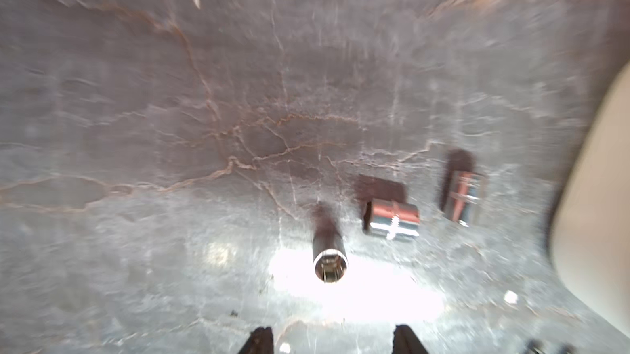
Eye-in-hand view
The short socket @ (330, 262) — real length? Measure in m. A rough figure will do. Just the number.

0.03

